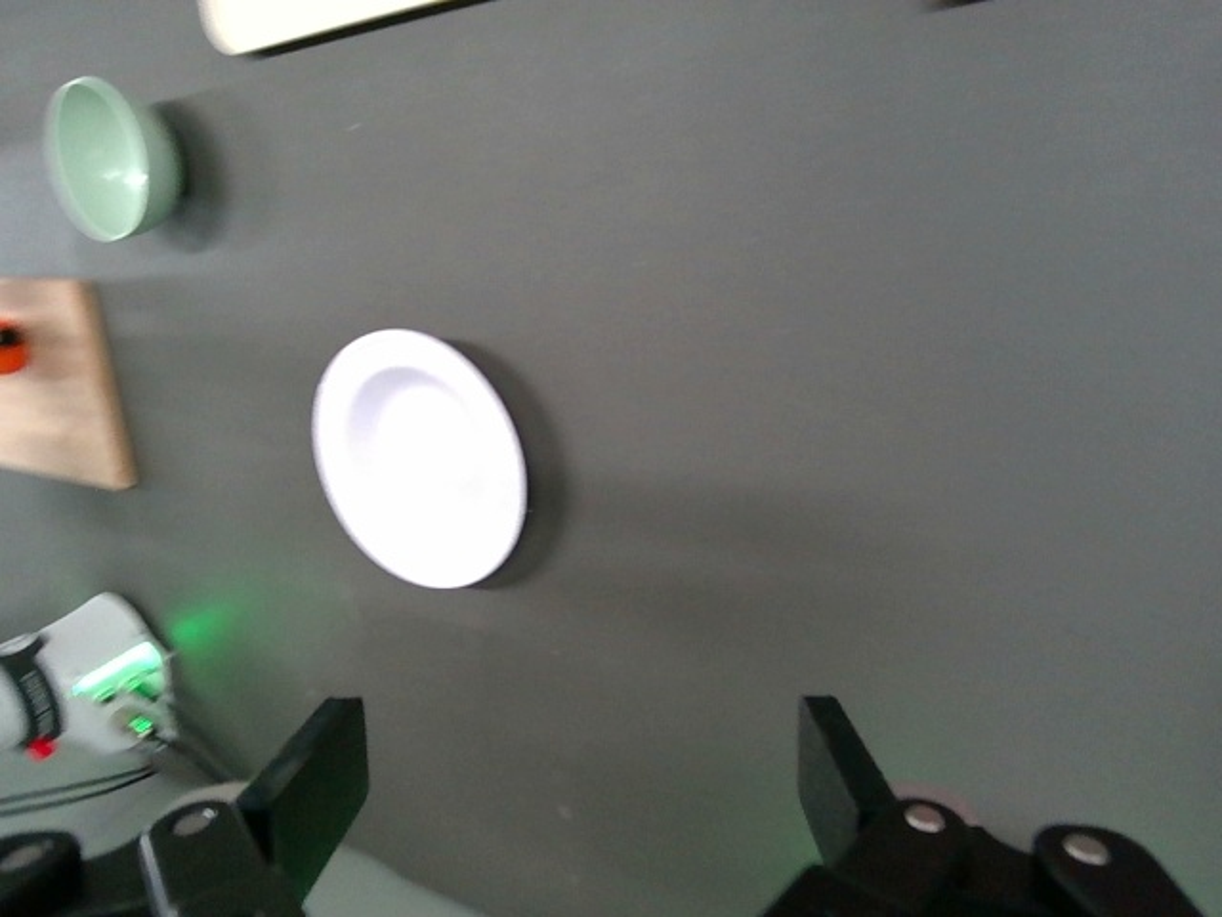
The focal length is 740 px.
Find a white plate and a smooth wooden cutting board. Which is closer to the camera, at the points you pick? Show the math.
White plate: pixel (417, 449), depth ≈ 62.8 cm
Smooth wooden cutting board: pixel (62, 419), depth ≈ 88.1 cm
Depths: 62.8 < 88.1
Closer to the camera: white plate
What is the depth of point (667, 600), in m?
0.57
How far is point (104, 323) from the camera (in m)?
0.81
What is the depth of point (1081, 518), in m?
0.42
